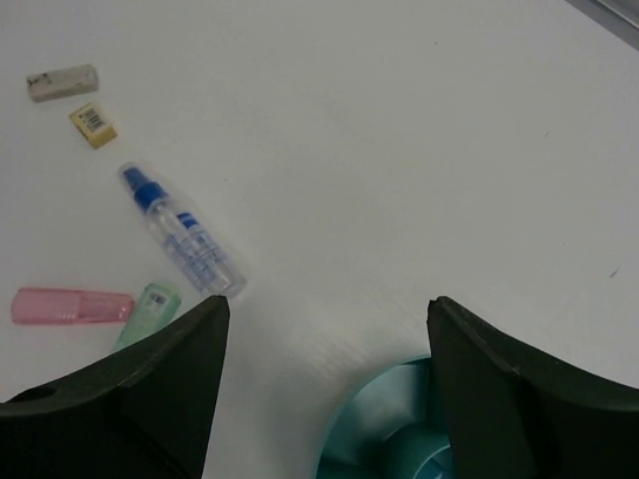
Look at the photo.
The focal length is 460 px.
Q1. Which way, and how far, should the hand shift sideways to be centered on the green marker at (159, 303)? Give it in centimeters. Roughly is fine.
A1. 13 to the left

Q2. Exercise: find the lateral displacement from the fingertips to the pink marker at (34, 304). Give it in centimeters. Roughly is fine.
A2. 22 to the left

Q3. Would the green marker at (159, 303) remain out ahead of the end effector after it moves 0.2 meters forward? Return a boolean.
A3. false

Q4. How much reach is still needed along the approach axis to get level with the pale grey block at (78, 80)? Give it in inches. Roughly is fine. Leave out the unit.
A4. 11

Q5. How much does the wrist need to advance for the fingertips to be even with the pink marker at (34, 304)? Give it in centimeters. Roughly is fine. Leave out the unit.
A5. 10

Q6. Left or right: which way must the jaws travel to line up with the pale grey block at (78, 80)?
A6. left

